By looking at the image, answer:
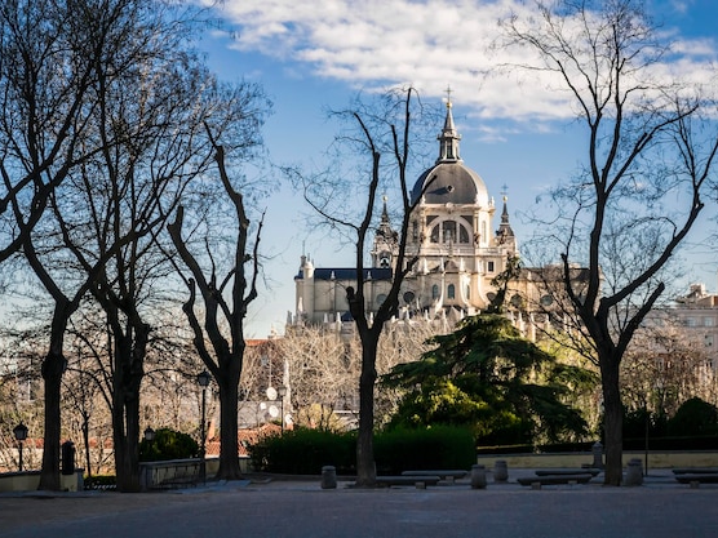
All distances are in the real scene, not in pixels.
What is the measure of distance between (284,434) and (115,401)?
8555 mm

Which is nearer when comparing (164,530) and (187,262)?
(164,530)

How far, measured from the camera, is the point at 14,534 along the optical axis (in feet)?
48.1

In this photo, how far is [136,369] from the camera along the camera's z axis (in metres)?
26.8

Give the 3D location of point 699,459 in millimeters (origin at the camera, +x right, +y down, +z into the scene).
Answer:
(9615, 5401, 35549)

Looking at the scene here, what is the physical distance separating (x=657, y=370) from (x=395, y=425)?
72.9 feet

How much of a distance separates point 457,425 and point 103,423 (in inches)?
1070

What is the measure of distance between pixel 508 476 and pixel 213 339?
8.47 meters

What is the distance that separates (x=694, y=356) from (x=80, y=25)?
6113cm

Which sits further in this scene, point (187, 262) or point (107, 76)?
point (187, 262)

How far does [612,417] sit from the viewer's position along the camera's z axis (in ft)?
81.8

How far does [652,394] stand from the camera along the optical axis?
2362 inches

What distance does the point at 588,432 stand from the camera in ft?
151

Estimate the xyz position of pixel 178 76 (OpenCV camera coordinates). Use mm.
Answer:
(-3782, -4040, 26287)

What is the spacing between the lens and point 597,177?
25791 millimetres

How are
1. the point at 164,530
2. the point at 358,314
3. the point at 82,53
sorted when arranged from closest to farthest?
1. the point at 164,530
2. the point at 82,53
3. the point at 358,314

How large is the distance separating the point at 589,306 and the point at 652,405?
4281 centimetres

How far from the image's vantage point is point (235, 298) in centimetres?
2967

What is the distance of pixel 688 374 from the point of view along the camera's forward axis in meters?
72.2

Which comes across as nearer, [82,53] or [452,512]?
[452,512]

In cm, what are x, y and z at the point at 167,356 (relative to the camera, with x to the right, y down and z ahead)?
(-514, 235, 3354)

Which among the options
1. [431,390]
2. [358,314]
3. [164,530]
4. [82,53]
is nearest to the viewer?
[164,530]

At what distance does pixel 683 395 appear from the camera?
71.0 m
